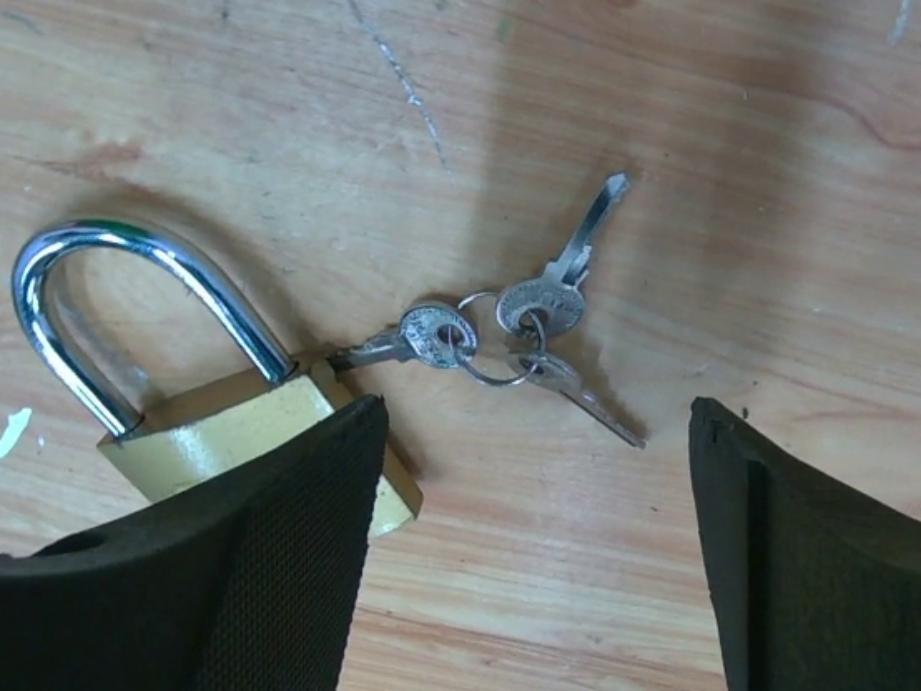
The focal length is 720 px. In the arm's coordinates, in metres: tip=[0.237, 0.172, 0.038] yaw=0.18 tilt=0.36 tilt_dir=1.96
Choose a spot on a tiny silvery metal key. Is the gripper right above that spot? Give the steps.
Tiny silvery metal key: at (434, 333)
Spot straight below the gripper: (546, 373)
Error right in the picture ≈ -0.026 m
Error up in the picture ≈ 0.008 m
Picture right, in the arm's axes = (cos(yaw), sin(yaw)) = (cos(0.18), sin(0.18)) = (0.984, 0.179)
Picture up, in the arm's axes = (-sin(yaw), cos(yaw)) = (-0.179, 0.984)
Move = error right × picture right + error up × picture up = -0.026 × (0.984, 0.179) + 0.008 × (-0.179, 0.984) = (-0.027, 0.003) m
New position = tip + move = (0.237, 0.172) + (-0.027, 0.003) = (0.210, 0.175) m
Distance to move = √((-0.027)² + 0.003²) = 0.027 m
Lined up (within 0.02 m)? 0.027 ≥ 0.02, so no
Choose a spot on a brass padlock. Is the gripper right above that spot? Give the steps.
Brass padlock: at (228, 421)
Spot straight below the gripper: (546, 373)
Error right in the picture ≈ -0.073 m
Error up in the picture ≈ -0.010 m
Picture right, in the arm's axes = (cos(yaw), sin(yaw)) = (cos(0.18), sin(0.18)) = (0.984, 0.179)
Picture up, in the arm's axes = (-sin(yaw), cos(yaw)) = (-0.179, 0.984)
Move = error right × picture right + error up × picture up = -0.073 × (0.984, 0.179) + (-0.010) × (-0.179, 0.984) = (-0.070, -0.023) m
New position = tip + move = (0.237, 0.172) + (-0.070, -0.023) = (0.167, 0.149) m
Distance to move = √((-0.070)² + (-0.023)²) = 0.074 m
Lined up (within 0.02 m)? 0.074 ≥ 0.02, so no
